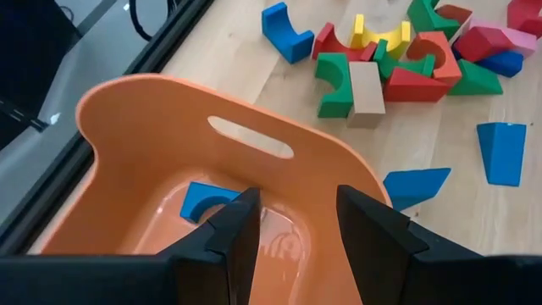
What is the distance between the surface at (x=37, y=102) and the surface at (x=134, y=232), measured point to point?
A. 263 centimeters
B. 132 centimeters
B
Which is more close to camera, the surface at (x=47, y=139) or the surface at (x=206, y=55)?
A. the surface at (x=47, y=139)
B. the surface at (x=206, y=55)
B
Need to know the nearer one: the surface at (x=356, y=135) or the surface at (x=301, y=24).
A. the surface at (x=301, y=24)
B. the surface at (x=356, y=135)
B
